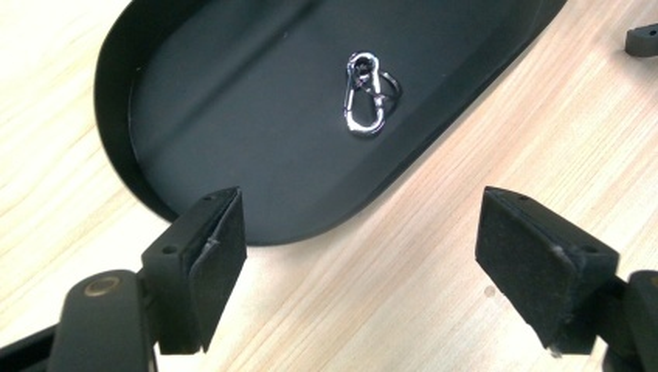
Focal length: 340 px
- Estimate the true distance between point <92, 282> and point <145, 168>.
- about 131 millimetres
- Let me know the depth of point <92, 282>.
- about 64 millimetres
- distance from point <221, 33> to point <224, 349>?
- about 174 millimetres
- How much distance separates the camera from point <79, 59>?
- about 188 millimetres
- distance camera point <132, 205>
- about 177 millimetres
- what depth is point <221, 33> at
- about 195 millimetres
